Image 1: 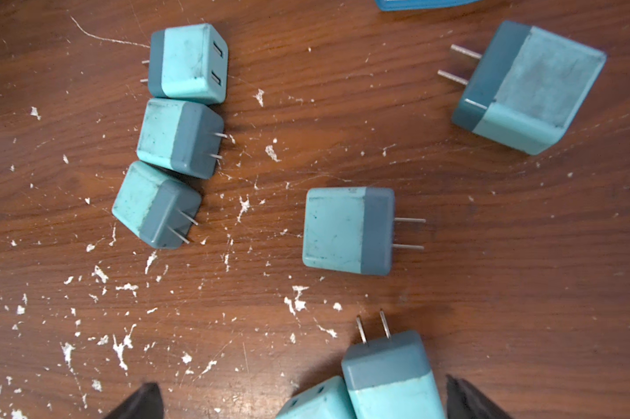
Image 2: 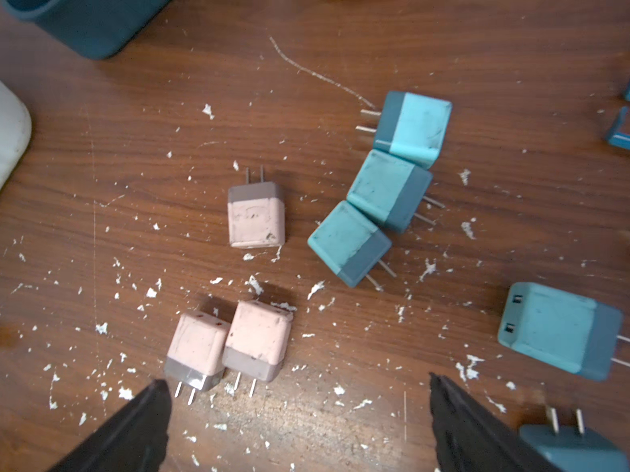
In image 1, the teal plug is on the left.
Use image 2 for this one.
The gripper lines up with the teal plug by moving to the right.
